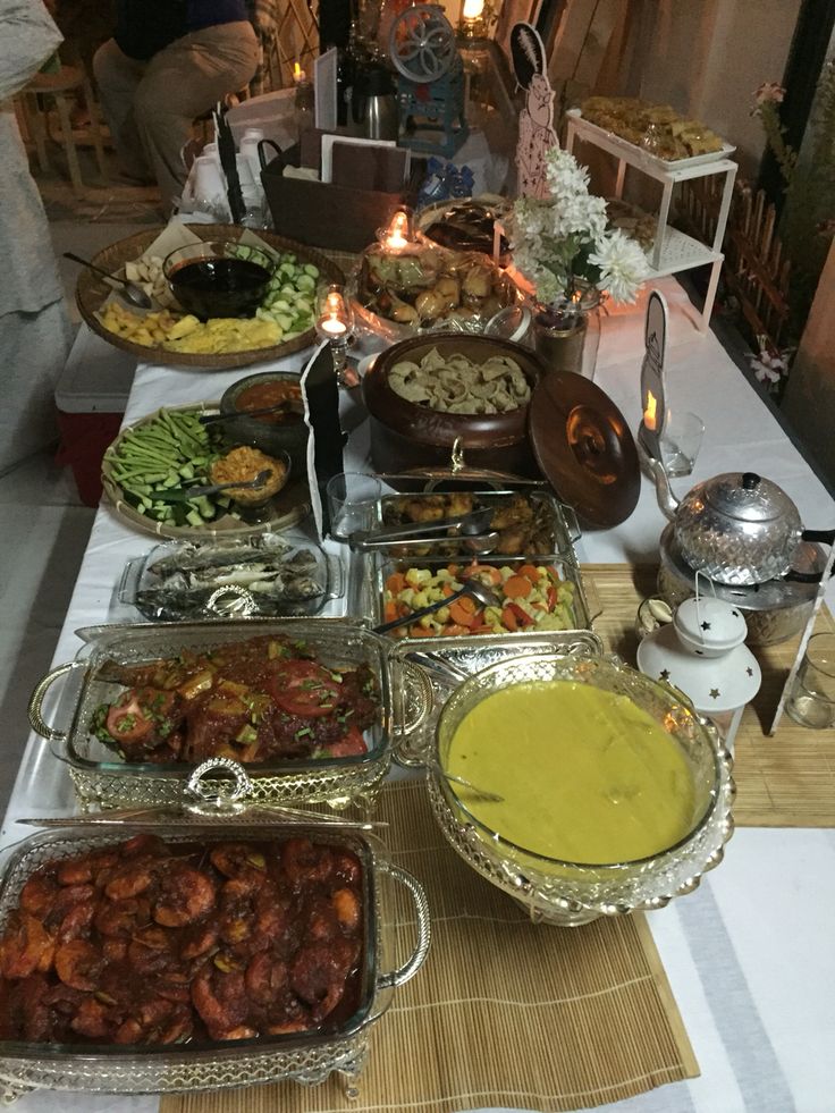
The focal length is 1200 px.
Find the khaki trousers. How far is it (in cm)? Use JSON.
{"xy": [170, 97], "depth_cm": 358.4}
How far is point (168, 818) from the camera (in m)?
1.099
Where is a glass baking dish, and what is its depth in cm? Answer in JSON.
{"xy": [173, 778], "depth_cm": 112.7}
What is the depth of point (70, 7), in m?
4.550
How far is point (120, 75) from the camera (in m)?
3.866
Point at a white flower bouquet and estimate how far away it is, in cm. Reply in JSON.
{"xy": [572, 244], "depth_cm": 160.3}
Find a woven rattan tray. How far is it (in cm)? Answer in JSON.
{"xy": [143, 241], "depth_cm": 205.1}
